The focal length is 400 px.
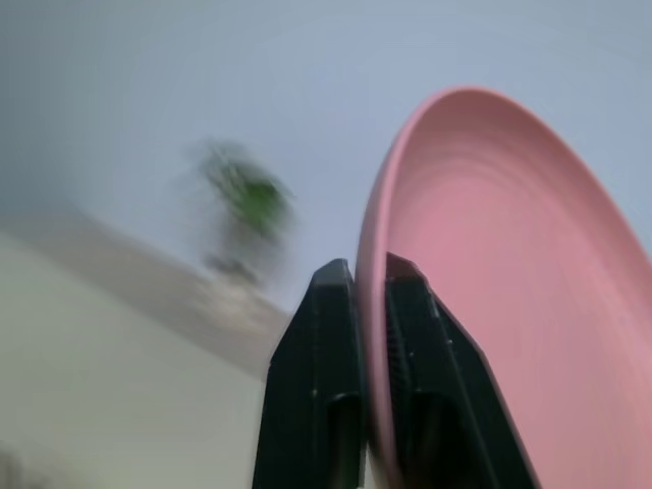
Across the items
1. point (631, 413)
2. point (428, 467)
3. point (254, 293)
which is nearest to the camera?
point (428, 467)

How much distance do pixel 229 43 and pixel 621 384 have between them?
2.658 feet

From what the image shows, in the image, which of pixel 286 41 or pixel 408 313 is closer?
pixel 408 313

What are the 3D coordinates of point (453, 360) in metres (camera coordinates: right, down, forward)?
(0.021, 0.018, 0.063)

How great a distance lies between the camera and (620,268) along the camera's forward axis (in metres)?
0.190

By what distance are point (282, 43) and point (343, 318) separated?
78.9 centimetres

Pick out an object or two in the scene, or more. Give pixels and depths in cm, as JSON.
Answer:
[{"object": "pink plate", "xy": [509, 295], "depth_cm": 15.3}]

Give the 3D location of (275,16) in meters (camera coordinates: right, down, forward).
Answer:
(-0.081, -0.428, 0.745)

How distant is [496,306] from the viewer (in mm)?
146

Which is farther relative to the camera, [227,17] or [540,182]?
[227,17]

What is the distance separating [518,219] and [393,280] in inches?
4.75

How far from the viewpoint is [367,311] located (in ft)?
0.240

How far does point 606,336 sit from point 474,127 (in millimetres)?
115

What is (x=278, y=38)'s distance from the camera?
74.8 cm

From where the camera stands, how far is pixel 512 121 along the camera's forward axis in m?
0.159

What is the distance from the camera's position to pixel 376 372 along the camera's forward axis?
68 mm

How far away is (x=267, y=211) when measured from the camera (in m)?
0.709

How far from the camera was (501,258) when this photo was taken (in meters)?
0.157
